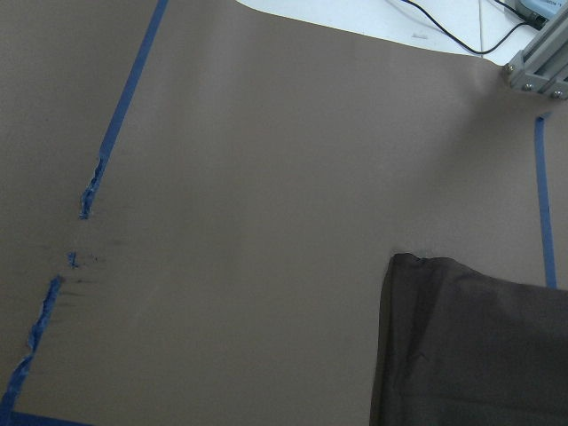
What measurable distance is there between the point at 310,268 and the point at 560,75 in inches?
12.62

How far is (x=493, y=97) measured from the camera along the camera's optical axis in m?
0.428

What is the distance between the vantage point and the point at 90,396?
0.281 metres

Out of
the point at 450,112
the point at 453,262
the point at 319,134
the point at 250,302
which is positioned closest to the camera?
the point at 250,302

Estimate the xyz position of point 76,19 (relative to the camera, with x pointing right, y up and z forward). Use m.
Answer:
(-0.201, 0.189, 0.397)

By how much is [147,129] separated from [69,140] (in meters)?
0.065

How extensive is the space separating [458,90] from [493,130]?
55 millimetres

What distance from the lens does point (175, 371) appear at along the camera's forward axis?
29.4 centimetres

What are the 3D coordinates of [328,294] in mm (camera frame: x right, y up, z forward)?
(35, -63, 330)

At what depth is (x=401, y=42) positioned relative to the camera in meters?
0.585

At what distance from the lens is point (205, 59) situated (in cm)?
39.9

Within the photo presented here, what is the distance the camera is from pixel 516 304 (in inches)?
13.61

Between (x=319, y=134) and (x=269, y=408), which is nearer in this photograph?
(x=269, y=408)

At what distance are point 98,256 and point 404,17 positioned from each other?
0.535 m

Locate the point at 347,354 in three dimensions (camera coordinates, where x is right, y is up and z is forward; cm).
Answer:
(4.8, -10.6, 31.4)

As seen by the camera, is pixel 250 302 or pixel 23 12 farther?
pixel 23 12

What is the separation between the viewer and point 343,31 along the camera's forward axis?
436 mm

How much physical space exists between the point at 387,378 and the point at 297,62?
0.301 m

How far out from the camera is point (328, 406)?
0.980ft

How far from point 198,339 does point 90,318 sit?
7.9 centimetres

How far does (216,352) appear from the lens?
0.993ft

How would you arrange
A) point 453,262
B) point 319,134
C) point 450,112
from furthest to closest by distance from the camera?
point 450,112 > point 319,134 > point 453,262
